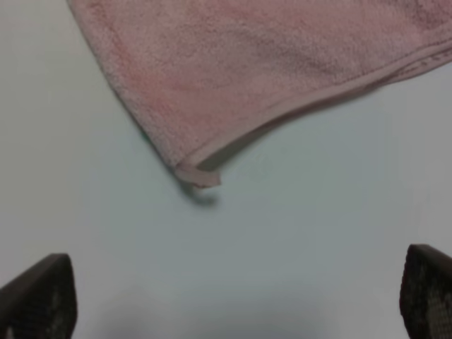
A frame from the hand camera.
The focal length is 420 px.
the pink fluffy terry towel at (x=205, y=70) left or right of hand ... Left
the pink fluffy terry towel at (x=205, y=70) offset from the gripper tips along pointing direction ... 128mm
